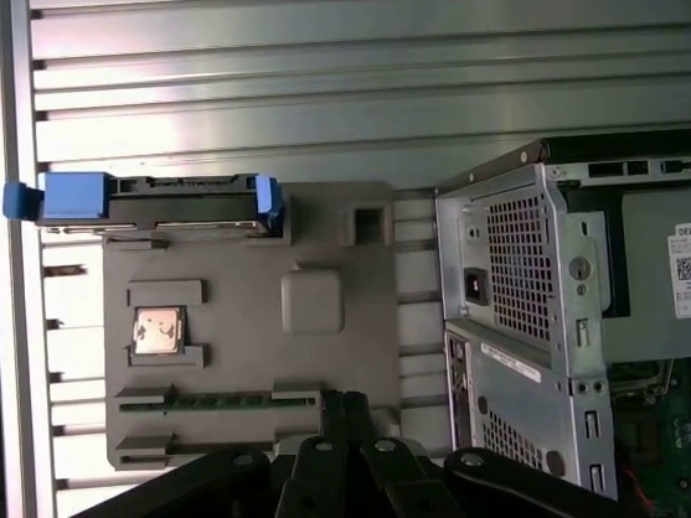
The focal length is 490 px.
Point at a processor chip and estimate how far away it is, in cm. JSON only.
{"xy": [156, 326], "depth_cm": 35.4}
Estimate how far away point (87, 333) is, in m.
0.368
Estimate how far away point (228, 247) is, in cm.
36.5
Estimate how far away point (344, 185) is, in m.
0.372
